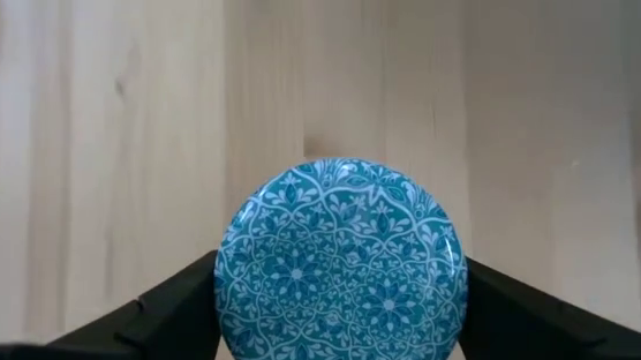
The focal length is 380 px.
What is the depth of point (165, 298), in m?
0.075
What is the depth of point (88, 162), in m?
0.220
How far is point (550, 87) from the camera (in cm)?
21.6
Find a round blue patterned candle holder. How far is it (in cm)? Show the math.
Position in the image: (342, 265)
Edges: (216, 286), (466, 286)
Size in the image = 466 − 216 = 250 px
Real size ≈ 5.9 cm
Depth = focal length × real size / size in the image = 380 × 5.9 / 250 = 9.0 cm
